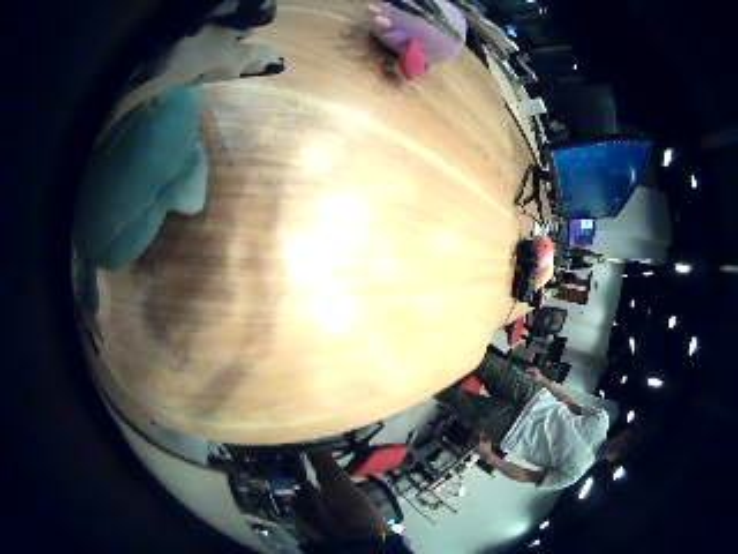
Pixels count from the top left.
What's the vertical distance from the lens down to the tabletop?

roughly 0.120 metres

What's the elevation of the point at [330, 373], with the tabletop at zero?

roughly 0.000 metres

